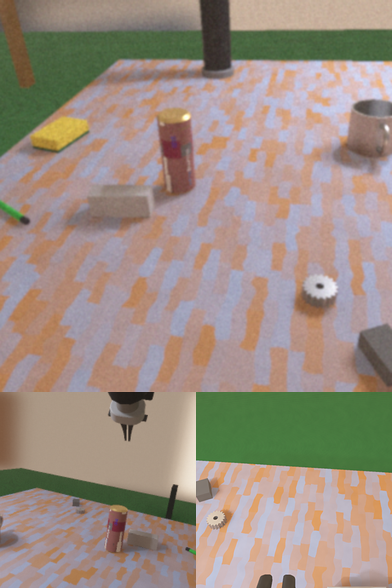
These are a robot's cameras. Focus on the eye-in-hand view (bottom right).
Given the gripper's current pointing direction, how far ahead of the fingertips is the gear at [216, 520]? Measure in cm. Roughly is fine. To be level with the gear at [216, 520], the gripper must still advance 38 centimeters.
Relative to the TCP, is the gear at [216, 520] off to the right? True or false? False.
